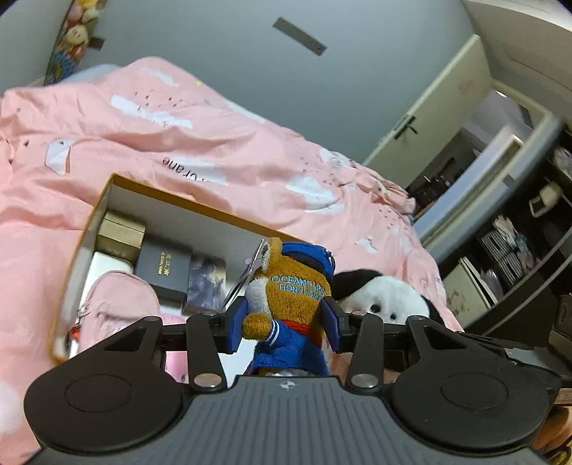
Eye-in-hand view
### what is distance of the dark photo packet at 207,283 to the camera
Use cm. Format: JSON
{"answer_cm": 35}

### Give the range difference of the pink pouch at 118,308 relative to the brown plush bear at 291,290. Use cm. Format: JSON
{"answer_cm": 7}

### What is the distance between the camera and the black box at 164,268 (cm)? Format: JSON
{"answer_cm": 31}

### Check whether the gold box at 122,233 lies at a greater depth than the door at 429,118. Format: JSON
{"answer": false}

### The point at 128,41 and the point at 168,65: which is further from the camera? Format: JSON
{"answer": "point at 128,41"}

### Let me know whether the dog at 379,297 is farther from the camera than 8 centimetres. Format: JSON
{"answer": true}

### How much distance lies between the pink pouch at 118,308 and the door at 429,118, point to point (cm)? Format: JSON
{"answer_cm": 235}

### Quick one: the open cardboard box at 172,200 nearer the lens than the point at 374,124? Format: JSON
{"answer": true}

